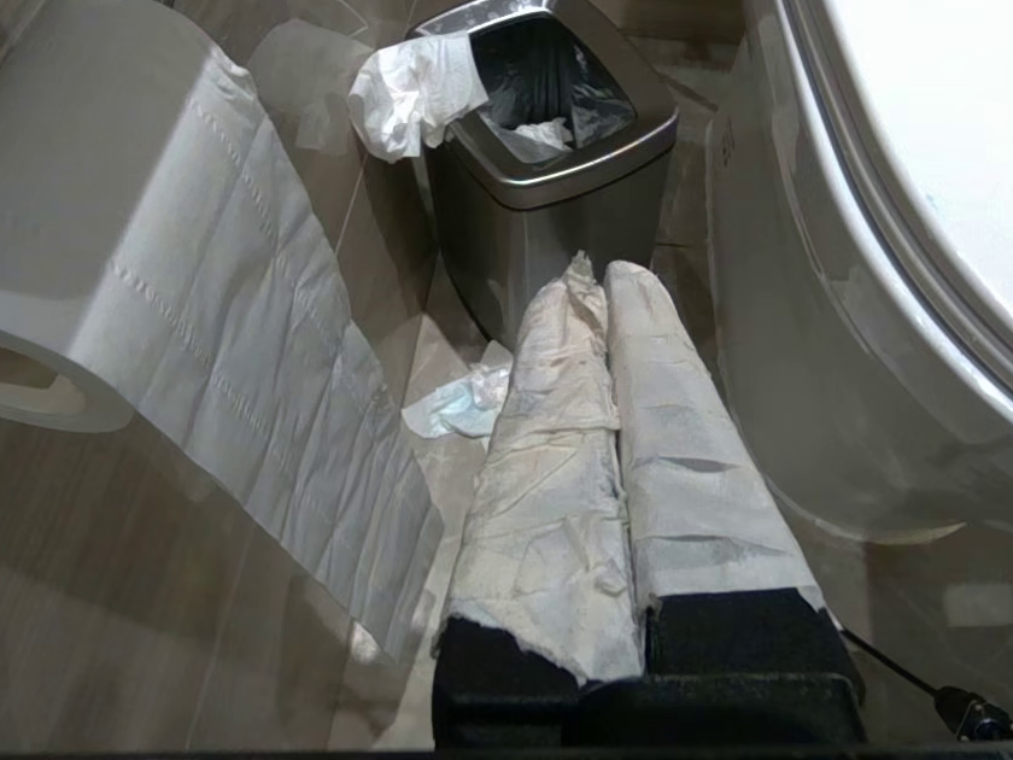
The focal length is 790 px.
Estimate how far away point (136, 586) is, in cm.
37.1
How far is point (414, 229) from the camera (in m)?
0.825
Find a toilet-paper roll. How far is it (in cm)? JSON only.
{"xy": [106, 239], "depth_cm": 18.1}
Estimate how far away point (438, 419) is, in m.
0.826
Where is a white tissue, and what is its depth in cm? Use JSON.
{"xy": [417, 88], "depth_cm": 63.3}
